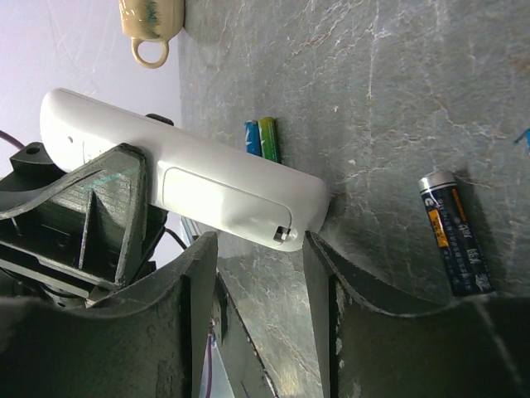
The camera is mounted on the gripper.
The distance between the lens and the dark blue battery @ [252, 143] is 23 cm.
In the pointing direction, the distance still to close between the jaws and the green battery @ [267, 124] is 8 cm.
